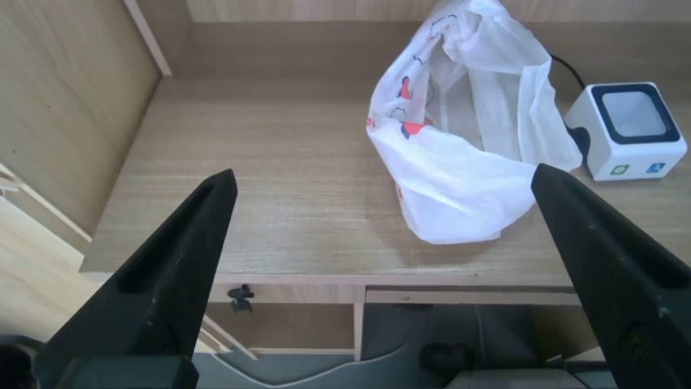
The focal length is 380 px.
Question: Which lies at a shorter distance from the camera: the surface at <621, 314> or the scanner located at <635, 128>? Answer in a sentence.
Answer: Between the surface at <621, 314> and the scanner located at <635, 128>, the one closer to the camera is the surface at <621, 314>.

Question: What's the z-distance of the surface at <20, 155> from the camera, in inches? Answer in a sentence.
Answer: Along the camera's viewing axis, the surface at <20, 155> is 15.2 inches out.

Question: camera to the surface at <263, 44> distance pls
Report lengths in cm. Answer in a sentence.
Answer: The depth of the surface at <263, 44> is 64.7 centimetres.

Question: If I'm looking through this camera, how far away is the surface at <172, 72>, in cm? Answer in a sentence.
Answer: Along the camera's viewing axis, the surface at <172, 72> is 60.5 centimetres out.

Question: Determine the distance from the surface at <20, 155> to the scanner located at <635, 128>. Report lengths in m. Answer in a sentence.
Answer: Going straight from the surface at <20, 155> to the scanner located at <635, 128> covers 0.677 metres.

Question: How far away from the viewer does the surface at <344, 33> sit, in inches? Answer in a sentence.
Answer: The camera sees the surface at <344, 33> at a depth of 26.2 inches.

